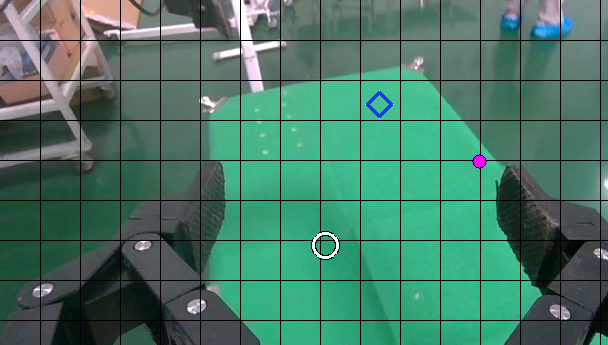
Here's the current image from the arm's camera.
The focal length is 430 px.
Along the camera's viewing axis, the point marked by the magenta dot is 766 millimetres out.
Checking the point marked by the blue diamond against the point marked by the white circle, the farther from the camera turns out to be the point marked by the blue diamond.
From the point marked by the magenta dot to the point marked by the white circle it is 323 millimetres.
